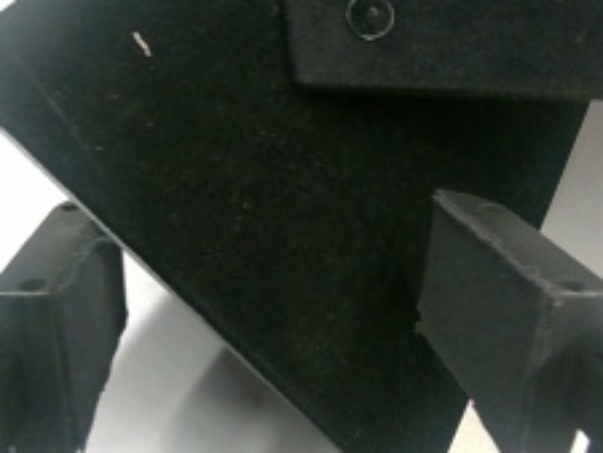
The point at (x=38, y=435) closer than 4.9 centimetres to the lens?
no
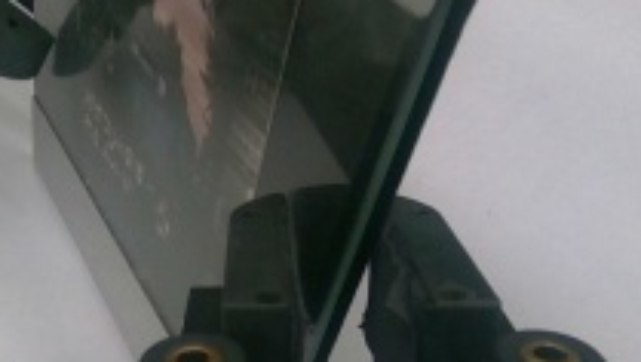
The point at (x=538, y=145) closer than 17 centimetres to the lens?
no
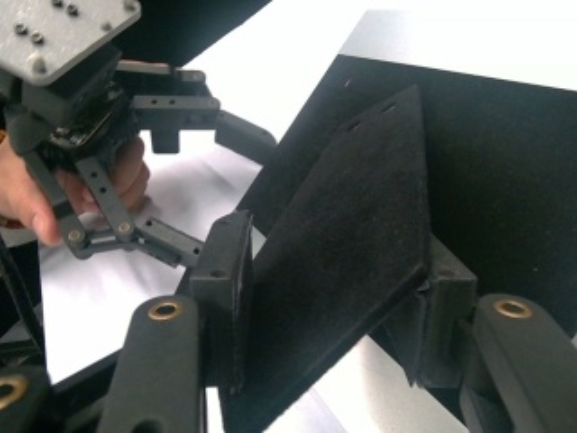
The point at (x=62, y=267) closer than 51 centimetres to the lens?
yes
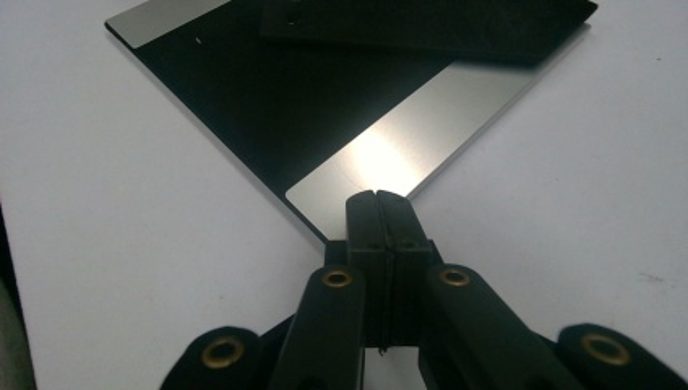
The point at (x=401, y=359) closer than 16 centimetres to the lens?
yes
